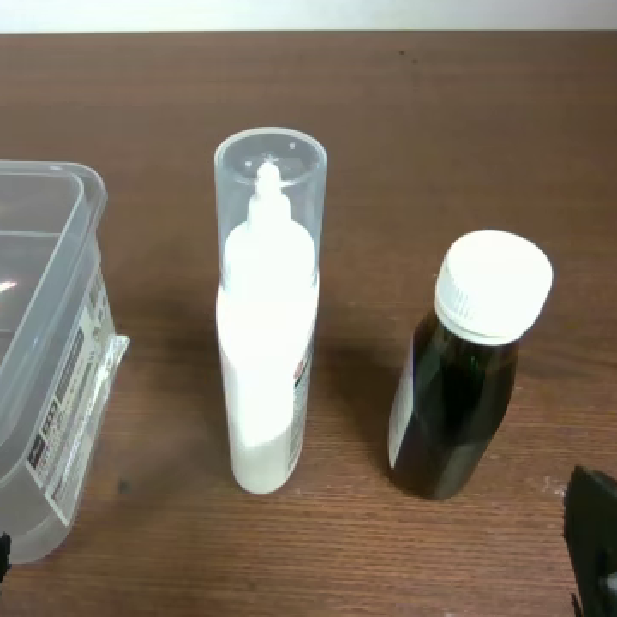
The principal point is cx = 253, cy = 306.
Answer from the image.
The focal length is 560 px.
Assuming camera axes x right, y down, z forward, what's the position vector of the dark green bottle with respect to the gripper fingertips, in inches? (2.6, -1.6, 2.3)
